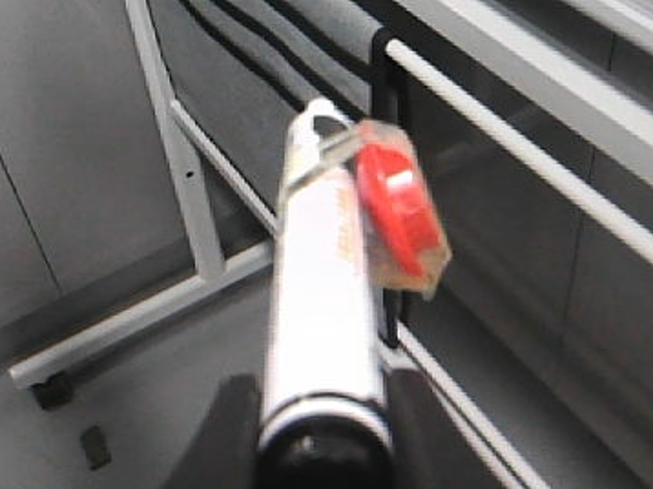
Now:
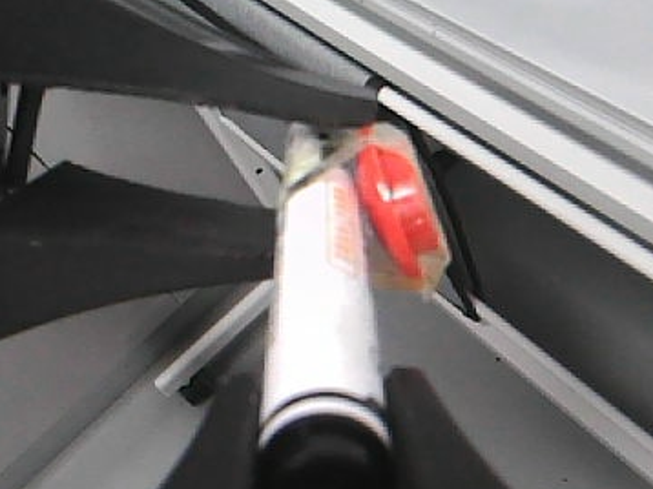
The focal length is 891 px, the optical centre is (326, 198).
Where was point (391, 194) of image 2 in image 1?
moved
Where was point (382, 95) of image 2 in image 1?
[390, 48]
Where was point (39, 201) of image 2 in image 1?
moved
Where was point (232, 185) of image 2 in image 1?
[154, 184]
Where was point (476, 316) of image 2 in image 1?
[394, 340]
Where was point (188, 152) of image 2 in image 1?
[122, 134]
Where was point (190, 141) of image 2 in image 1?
[127, 123]
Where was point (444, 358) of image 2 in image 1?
hidden
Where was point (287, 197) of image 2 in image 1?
moved
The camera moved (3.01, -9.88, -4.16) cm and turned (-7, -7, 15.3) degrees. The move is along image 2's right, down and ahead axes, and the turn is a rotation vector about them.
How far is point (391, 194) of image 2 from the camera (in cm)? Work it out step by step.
In image 1: it moved, so can't triangulate
Estimated depth ≈ 15.1 cm
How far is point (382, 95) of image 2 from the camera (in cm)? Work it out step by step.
In image 1: (390, 48)
Lens distortion: small
With the camera's turn undone = (390, 48) rotated by (7, 7, -15.3) degrees = (444, -96)
Disparity in y = -96 − 95 = -191 px
Pixels from centre = -96 − 198 = -294 px
Depth = (focal length × move down − pixels from centre × move ahead) ÷ disparity = (891 × (-9.88) − (-294) × (-4.16)) ÷ (-191) = (-8803.08 − 1223.04) ÷ (-191) = -10026.12 ÷ (-191) = 52.5 cm
